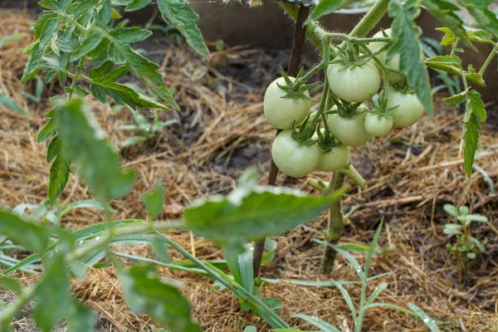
- Euclidean distance the small seedling at [463, 234] to the cluster of green tomatoes at [339, 119]: 17.0in
- larger camera distance the green tomato at [384, 56] or the small seedling at [463, 234]: the small seedling
- the green tomato at [384, 56] ↔ the serrated green leaf at [253, 213] distance: 11.7in
